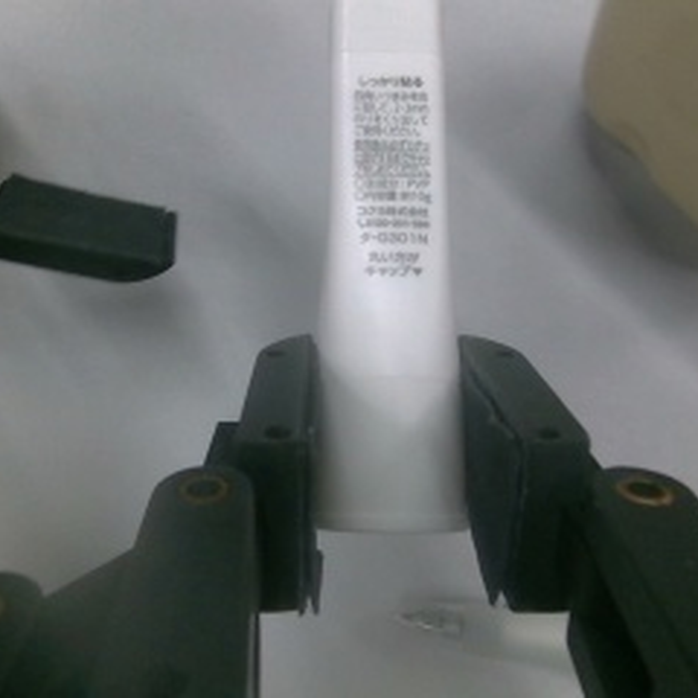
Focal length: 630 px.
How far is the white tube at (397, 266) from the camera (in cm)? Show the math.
Real span: about 1.6 cm
Endpoints: (327, 266), (446, 266)
Span in the image = 446 - 327 = 119 px
Distance = focal length * real span / span in the image = 630 * 1.6 / 119 = 8.5 cm
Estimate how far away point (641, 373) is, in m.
0.159
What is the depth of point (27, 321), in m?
0.190
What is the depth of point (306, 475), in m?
0.073
